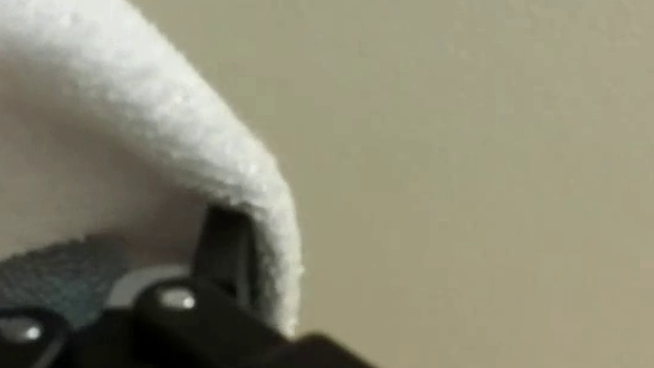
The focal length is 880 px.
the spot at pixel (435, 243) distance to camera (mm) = 662
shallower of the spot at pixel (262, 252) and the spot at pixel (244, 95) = spot at pixel (262, 252)
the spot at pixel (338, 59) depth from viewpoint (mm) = 651
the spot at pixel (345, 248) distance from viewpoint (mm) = 675
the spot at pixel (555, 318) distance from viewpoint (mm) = 657
